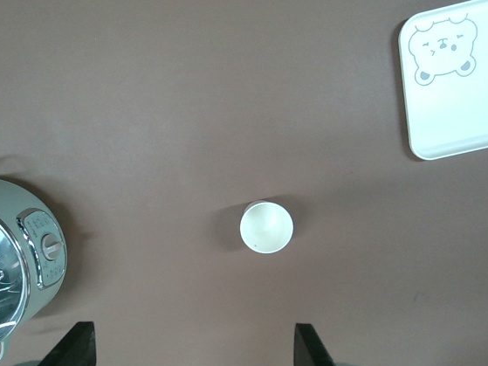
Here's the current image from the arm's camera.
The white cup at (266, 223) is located 40 cm from the end effector's fingertips.
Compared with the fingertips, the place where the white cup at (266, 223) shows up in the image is higher.
